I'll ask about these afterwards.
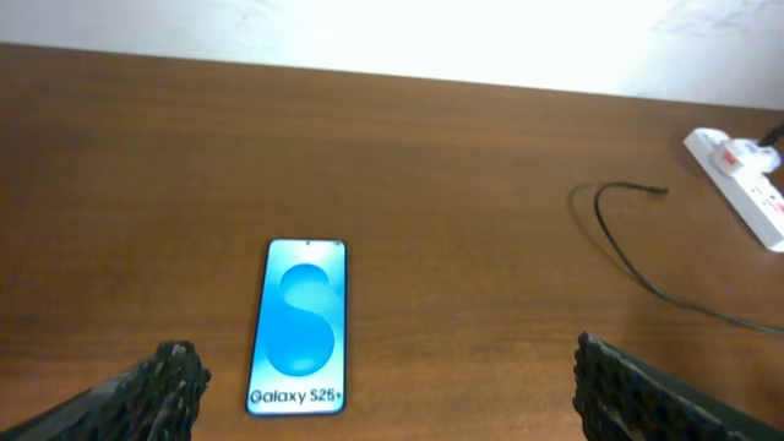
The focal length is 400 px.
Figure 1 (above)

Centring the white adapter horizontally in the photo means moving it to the left.
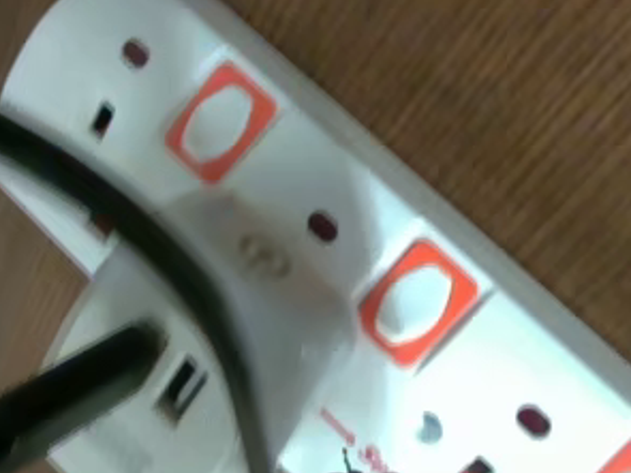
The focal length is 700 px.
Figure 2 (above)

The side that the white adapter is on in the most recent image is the left.
